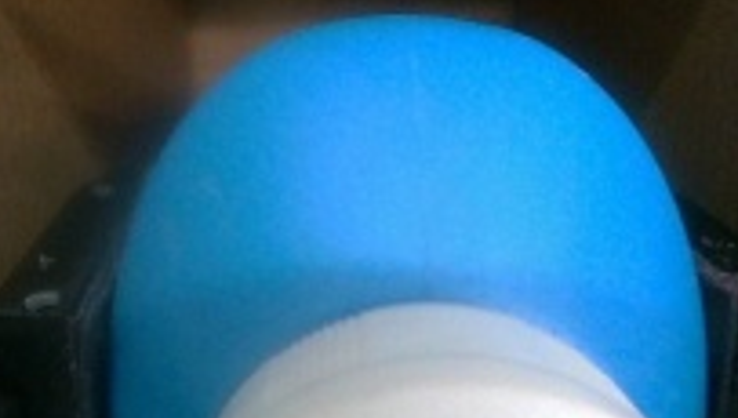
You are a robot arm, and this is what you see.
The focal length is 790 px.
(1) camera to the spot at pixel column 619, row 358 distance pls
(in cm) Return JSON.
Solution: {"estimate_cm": 7.4}
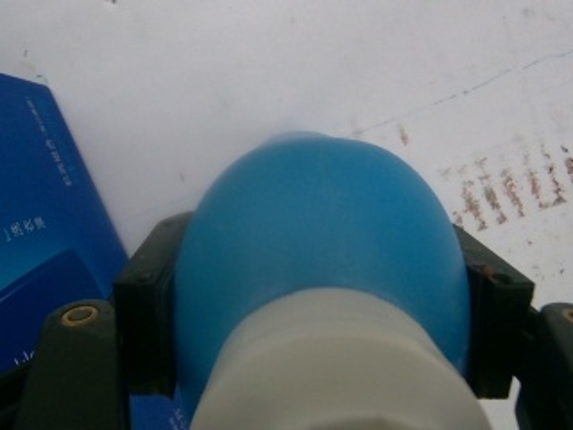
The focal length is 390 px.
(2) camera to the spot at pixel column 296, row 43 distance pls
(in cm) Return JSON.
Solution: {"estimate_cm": 20.6}
